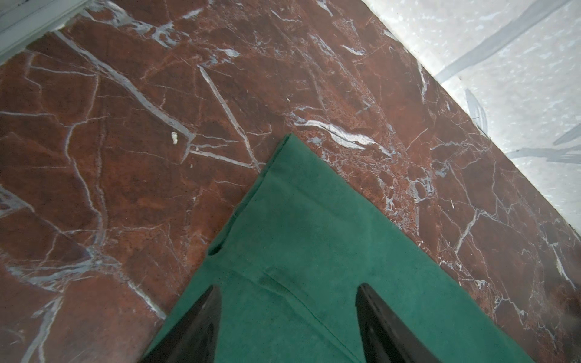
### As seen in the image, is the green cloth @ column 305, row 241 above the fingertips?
Yes.

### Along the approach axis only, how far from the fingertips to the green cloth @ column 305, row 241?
7 centimetres.

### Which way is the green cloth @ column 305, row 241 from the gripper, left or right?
Right.

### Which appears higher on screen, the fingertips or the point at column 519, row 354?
The fingertips.

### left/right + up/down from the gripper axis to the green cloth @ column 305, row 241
Right by 2 centimetres; down by 4 centimetres.

